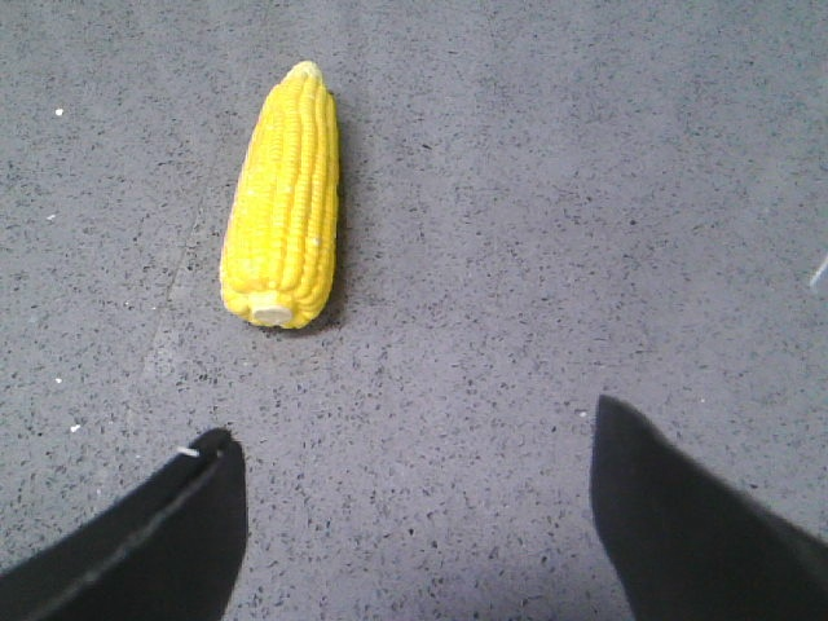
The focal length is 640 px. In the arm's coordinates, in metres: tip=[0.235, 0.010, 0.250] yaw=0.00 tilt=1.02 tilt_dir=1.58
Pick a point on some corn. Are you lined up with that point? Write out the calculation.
Corn: at (280, 239)
Where the gripper would land, going straight down: below the picture
Error right in the picture: about -0.064 m
Error up in the picture: about 0.148 m
Picture right, in the arm's axes = (cos(yaw), sin(yaw)) = (cos(0.00), sin(0.00)) = (1.000, 0.000)
Picture up, in the arm's axes = (-sin(yaw), cos(yaw)) = (0.000, 1.000)
Move = error right * picture right + error up * picture up = -0.064 * (1.000, 0.000) + 0.148 * (0.000, 1.000) = (-0.064, 0.148) m
Target = tip + move = (0.235, 0.010) + (-0.064, 0.148) = (0.171, 0.158) m
Distance to move = sqrt((-0.064)^2 + 0.148^2) = 0.161 m
Lined up (within 0.02 m)? 0.161 >= 0.02, so no
